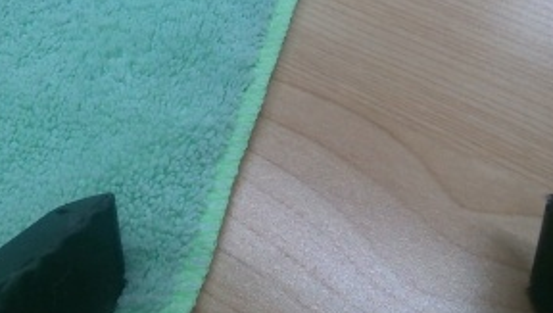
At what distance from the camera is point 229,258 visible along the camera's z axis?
100 millimetres

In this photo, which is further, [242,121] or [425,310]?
[242,121]

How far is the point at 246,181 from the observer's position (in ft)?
0.358

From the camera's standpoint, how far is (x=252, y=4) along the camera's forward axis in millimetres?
137

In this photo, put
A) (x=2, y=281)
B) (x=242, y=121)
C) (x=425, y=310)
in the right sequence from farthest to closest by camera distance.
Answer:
(x=242, y=121)
(x=425, y=310)
(x=2, y=281)

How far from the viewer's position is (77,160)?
100 mm

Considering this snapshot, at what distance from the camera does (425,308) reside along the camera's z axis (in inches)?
3.66

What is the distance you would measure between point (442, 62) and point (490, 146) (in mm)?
30

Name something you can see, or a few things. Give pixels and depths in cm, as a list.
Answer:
- cloth [56,77]: 11.2 cm

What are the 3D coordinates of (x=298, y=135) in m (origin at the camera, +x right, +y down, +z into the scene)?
(0.006, -0.006, 0.115)

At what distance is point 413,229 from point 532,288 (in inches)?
1.15

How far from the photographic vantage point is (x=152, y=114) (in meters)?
0.105

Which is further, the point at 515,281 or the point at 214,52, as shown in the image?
the point at 214,52

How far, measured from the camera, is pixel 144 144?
101 millimetres

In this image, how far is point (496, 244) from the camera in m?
0.100

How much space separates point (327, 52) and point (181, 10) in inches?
1.91

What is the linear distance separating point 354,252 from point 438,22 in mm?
81

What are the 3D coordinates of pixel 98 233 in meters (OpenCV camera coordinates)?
(-0.032, 0.014, 0.076)
